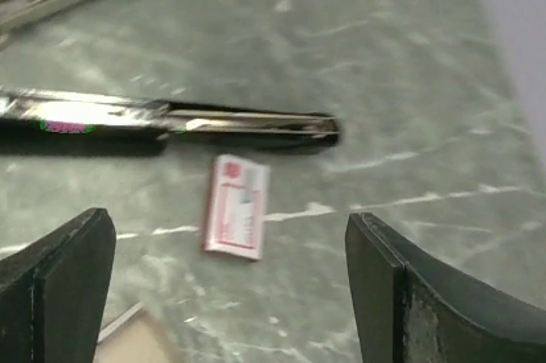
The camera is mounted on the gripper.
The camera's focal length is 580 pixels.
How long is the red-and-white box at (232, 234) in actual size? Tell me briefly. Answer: I make the red-and-white box at (232, 234) about 6.7 cm.
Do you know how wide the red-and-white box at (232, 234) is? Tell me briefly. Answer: The red-and-white box at (232, 234): about 4.0 cm.
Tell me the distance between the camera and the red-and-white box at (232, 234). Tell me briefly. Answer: Depth: 38.2 cm.
